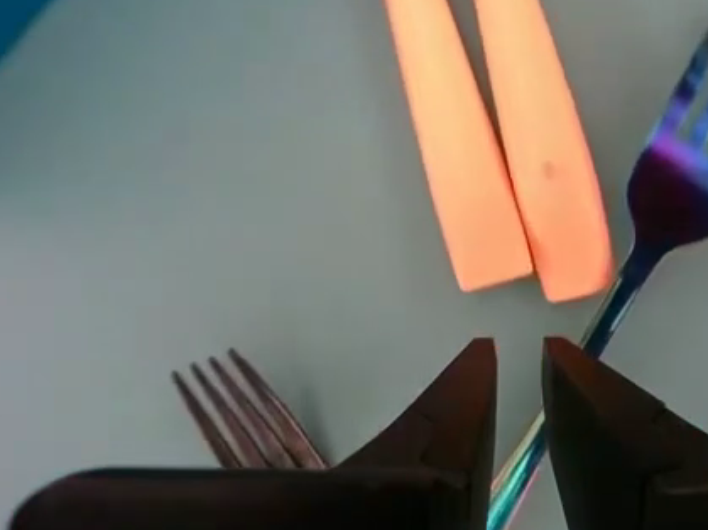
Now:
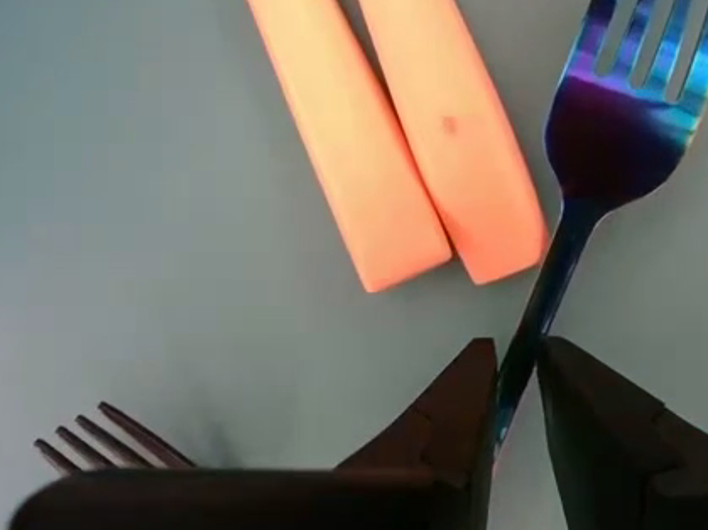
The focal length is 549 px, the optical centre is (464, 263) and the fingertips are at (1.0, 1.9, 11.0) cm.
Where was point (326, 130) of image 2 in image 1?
[441, 146]
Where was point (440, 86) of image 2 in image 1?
[543, 136]
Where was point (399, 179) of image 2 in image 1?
[498, 201]
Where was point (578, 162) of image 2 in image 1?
[651, 216]
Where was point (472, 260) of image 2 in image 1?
[548, 281]
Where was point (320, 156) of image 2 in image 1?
[433, 166]
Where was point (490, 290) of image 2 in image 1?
[559, 308]
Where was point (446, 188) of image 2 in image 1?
[537, 219]
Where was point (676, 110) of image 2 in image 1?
out of view
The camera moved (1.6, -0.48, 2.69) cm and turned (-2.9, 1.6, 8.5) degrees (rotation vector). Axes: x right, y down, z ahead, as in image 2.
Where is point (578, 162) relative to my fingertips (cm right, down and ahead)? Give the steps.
Match in image 1: (651, 216)
Lens distortion: small
Corrected for the turn = (651, 216) rotated by (2.9, -1.6, -8.5) degrees = (624, 162)
Disparity in x = 624 − 578 = 46 px
Pixels from centre = 624 − 464 = 160 px
Depth = (focal length × move right − pixels from centre × move ahead) / disparity = (549 × 1.6 − 160 × 2.69) / 46 = (878.4 − 430.4) / 46 = 448 / 46 = 9.7 cm
Right of the camera = (x − centre x) × depth / focal length = (578 − 464) × 9.7 / 549 = 2.0 cm
Down from the camera = (y − centre y) × depth / focal length = (162 − 263) × 9.7 / 549 = -1.8 cm
Offset = (right, down, depth) − fingertips = (2.0, -1.8, 9.7) − (1.0, 1.9, 11.0) = (1.0, -3.7, -1.3) cm
Would closing now pinch that exact spot? no
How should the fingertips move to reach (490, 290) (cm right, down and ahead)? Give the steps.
Match in image 1: (559, 308)
Lens distortion: small
Corrected for the turn = (559, 308) rotated by (2.9, -1.6, -8.5) degrees = (547, 267)
Disparity in x = 547 − 490 = 57 px
Pixels from centre = 547 − 464 = 83 px
Depth = (focal length × move right − pixels from centre × move ahead) / disparity = (549 × 1.6 − 83 × 2.69) / 57 = (878.4 − 223.27) / 57 = 655.13 / 57 = 11.5 cm
Right of the camera = (x − centre x) × depth / focal length = (490 − 464) × 11.5 / 549 = 0.5 cm
Down from the camera = (y − centre y) × depth / focal length = (290 − 263) × 11.5 / 549 = 0.6 cm
Offset = (right, down, depth) − fingertips = (0.5, 0.6, 11.5) − (1.0, 1.9, 11.0) = (-0.5, -1.3, 0.5) cm
Would closing now pinch that exact spot? maybe
